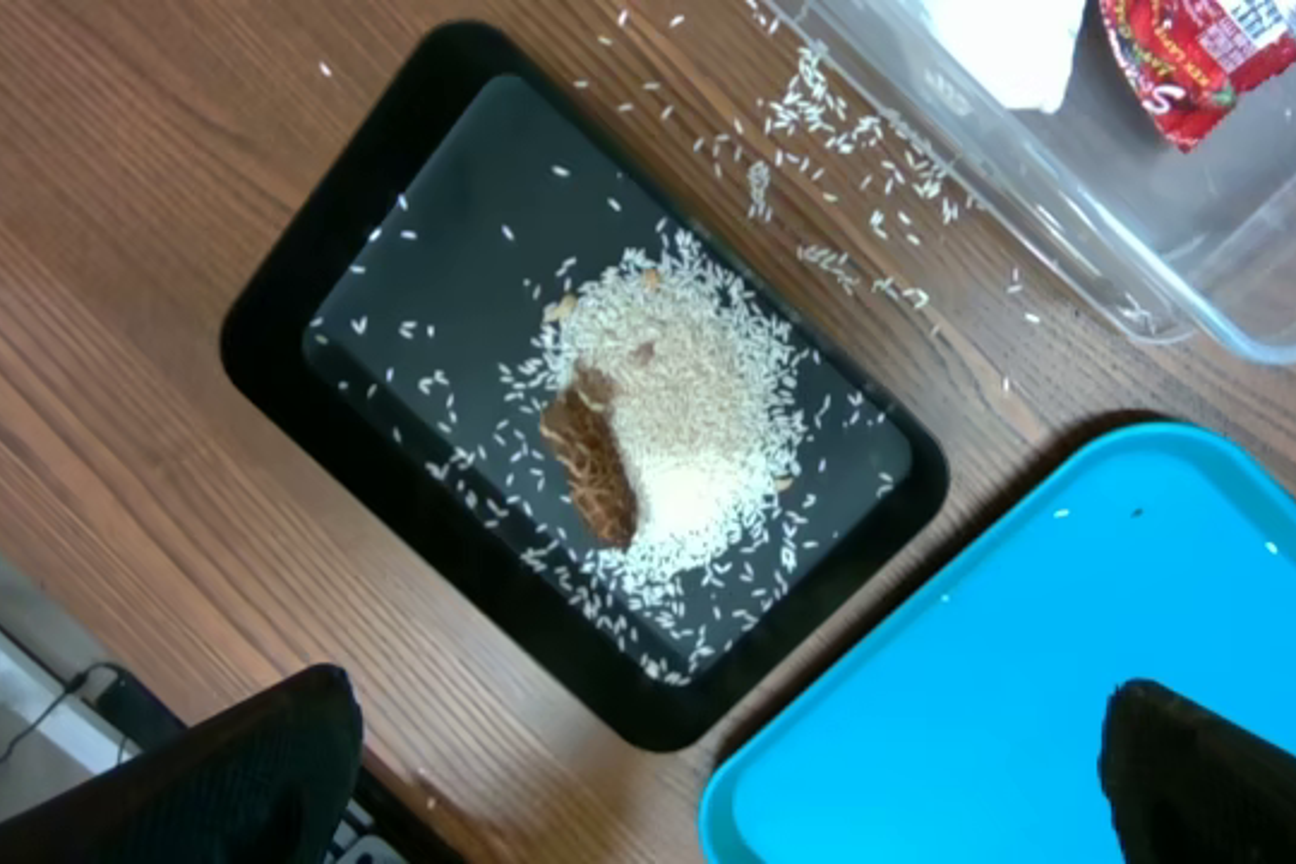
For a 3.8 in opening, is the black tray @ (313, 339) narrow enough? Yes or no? No.
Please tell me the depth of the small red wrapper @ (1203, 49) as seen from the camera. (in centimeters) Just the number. 28
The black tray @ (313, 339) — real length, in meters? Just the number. 0.27
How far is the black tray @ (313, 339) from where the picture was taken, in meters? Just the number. 0.36
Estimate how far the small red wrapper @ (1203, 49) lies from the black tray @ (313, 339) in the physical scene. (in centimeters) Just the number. 38
